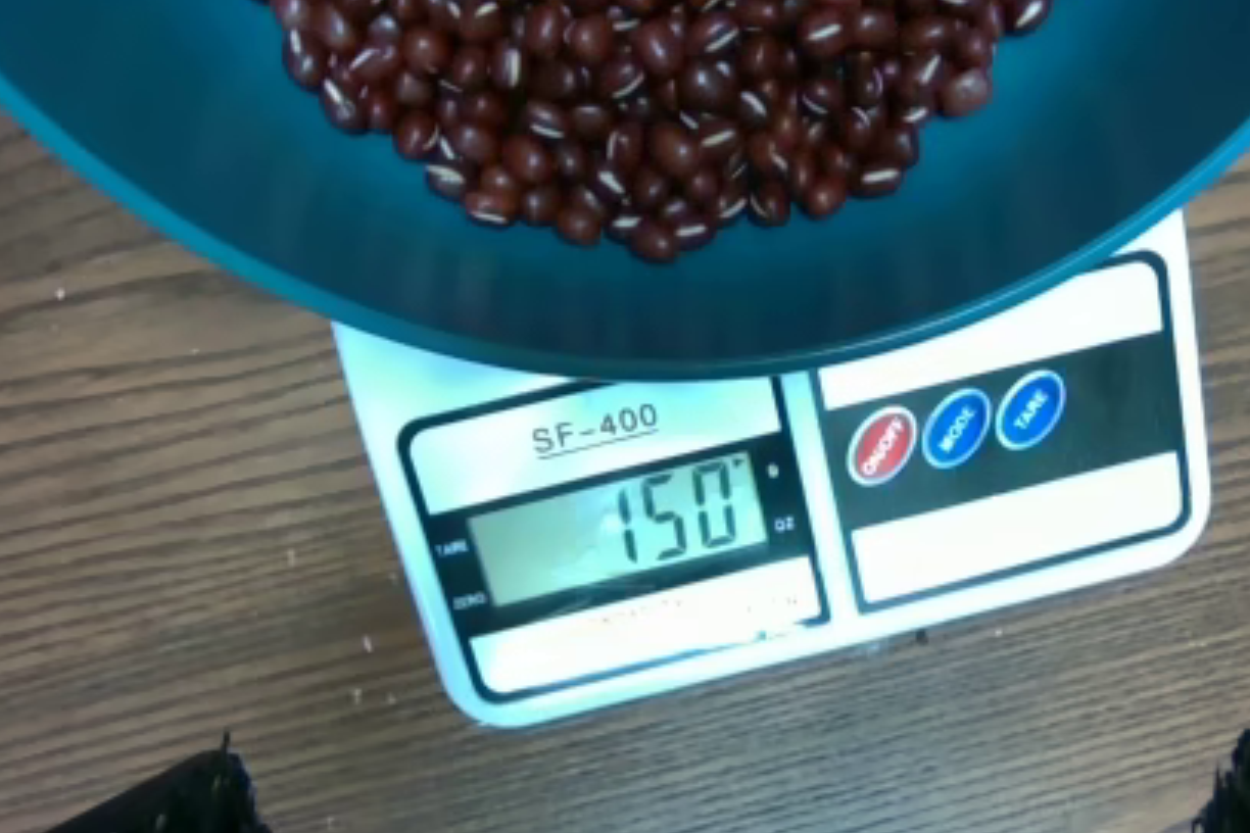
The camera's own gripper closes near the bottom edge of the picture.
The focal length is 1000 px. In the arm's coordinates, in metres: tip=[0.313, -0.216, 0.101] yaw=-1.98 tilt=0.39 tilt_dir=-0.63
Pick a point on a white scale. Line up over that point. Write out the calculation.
White scale: pixel (669, 534)
Spot straight below the gripper: (702, 601)
Offset right in the picture ≈ -0.007 m
Offset up in the picture ≈ 0.013 m
Picture right, in the arm's axes = (cos(yaw), sin(yaw)) = (cos(-1.98), sin(-1.98)) = (-0.398, -0.917)
Picture up, in the arm's axes = (-sin(yaw), cos(yaw)) = (0.917, -0.398)
Move = offset right × picture right + offset up × picture up = -0.007 × (-0.398, -0.917) + 0.013 × (0.917, -0.398) = (0.015, 0.001) m
Goal = tip + move = (0.313, -0.216) + (0.015, 0.001) = (0.328, -0.215) m
Length of the move = √(0.015² + 0.001²) = 0.015 m
Lined up to begin with (within 0.02 m)? 0.015 < 0.02, so yes
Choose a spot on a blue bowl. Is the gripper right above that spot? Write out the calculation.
Blue bowl: pixel (84, 4)
Spot straight below the gripper: (702, 601)
Offset right in the picture ≈ -0.072 m
Offset up in the picture ≈ 0.082 m
Picture right, in the arm's axes = (cos(yaw), sin(yaw)) = (cos(-1.98), sin(-1.98)) = (-0.398, -0.917)
Picture up, in the arm's axes = (-sin(yaw), cos(yaw)) = (0.917, -0.398)
Move = offset right × picture right + offset up × picture up = -0.072 × (-0.398, -0.917) + 0.082 × (0.917, -0.398) = (0.104, 0.033) m
Goal = tip + move = (0.313, -0.216) + (0.104, 0.033) = (0.417, -0.183) m
Length of the move = √(0.104² + 0.033²) = 0.109 m
Lined up (within 0.02 m)? 0.109 ≥ 0.02, so no
